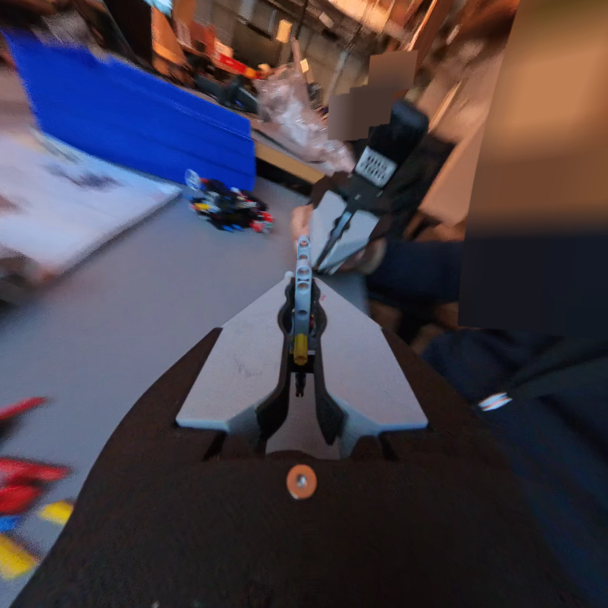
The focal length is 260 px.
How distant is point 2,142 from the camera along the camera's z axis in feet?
0.987

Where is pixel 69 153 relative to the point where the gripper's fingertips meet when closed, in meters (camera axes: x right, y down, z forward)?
(-0.312, -0.185, 0.187)

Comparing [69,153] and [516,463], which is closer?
[516,463]

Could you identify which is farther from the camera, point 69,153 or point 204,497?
point 69,153

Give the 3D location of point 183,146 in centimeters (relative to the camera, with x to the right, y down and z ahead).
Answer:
(-17.9, -23.5, 37.9)

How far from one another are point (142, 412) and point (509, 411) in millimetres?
261

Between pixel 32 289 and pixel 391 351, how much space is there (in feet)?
0.818

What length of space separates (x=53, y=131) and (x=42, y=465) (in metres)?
0.439

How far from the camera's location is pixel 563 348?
0.695 feet

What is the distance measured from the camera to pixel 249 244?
1.160 ft

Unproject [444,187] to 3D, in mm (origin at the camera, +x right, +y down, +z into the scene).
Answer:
(2725, -2253, 4938)

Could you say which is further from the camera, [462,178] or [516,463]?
[462,178]

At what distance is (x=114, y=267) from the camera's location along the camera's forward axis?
23.1 cm

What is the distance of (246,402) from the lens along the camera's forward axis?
6.8 cm

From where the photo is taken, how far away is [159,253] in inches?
10.59

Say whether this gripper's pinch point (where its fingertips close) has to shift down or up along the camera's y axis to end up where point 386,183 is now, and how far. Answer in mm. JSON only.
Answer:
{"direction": "up", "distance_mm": 123}

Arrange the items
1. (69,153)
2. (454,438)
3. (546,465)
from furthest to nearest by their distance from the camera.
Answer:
(69,153), (546,465), (454,438)

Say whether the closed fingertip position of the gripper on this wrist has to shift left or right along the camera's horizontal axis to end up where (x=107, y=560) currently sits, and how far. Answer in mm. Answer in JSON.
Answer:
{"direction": "left", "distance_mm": 31}

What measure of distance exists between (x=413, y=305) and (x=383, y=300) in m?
0.055

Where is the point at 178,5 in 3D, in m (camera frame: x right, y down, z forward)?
(-1.182, -2.812, 2.401)

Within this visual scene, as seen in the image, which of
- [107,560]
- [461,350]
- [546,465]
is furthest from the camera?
[461,350]

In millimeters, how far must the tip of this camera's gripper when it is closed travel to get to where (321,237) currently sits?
80

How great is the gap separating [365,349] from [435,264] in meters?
0.370

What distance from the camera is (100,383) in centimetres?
15.8

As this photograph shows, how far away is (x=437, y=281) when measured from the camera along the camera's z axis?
0.401 meters

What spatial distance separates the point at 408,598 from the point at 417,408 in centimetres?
3.7

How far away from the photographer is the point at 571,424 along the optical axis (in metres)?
0.183
